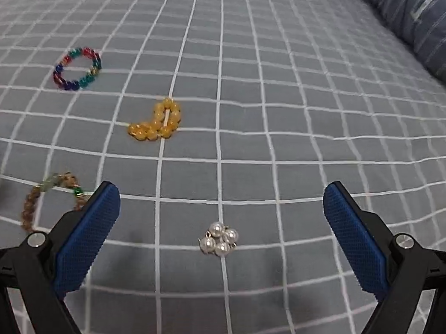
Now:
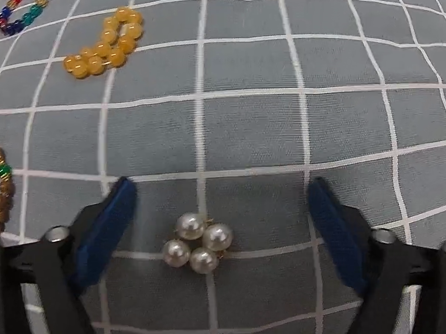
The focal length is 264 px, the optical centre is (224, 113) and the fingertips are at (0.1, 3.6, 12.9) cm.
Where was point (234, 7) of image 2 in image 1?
[236, 110]
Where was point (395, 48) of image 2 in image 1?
[331, 140]
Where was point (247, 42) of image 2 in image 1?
[244, 134]
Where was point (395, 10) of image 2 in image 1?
[335, 115]
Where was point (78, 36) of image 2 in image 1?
[133, 110]
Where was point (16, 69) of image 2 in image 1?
[81, 121]
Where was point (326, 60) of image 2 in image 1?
[288, 147]
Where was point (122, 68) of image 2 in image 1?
[169, 139]
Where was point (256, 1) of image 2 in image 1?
[248, 107]
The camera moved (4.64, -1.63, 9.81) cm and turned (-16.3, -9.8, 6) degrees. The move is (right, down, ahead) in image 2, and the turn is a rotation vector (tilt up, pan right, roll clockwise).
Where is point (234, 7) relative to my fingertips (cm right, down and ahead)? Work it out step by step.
In image 1: (236, 110)
Lens distortion: small
Corrected for the turn = (236, 110) rotated by (16.3, 9.8, -6) degrees = (279, 28)
Parallax in x = 279 - 234 = 45 px
Pixels from centre = 279 - 224 = 55 px
Depth = (focal length * move right - pixels from centre * move ahead) / parallax = (264 * 4.64 - 55 * 9.81) / 45 = (1224.96 - 539.55) / 45 = 685.41 / 45 = 15.2 cm
Right of the camera: about 0.6 cm
Down from the camera: about -6.5 cm
From the fingertips = (right, down, depth) - fingertips = (0.6, -6.5, 15.2) - (0.1, 3.6, 12.9) = (0.5, -10.1, 2.3) cm
Between the fingers? no
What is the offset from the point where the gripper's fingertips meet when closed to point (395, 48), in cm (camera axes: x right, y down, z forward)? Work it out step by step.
In image 1: (331, 140)
Lens distortion: too large to triangulate
Estimated depth: about 14.0 cm
Right of the camera: about 11.0 cm
Down from the camera: about -4.2 cm
From the fingertips = (right, down, depth) - fingertips = (11.0, -4.2, 14.0) - (0.1, 3.6, 12.9) = (10.9, -7.8, 1.1) cm
Between the fingers? no
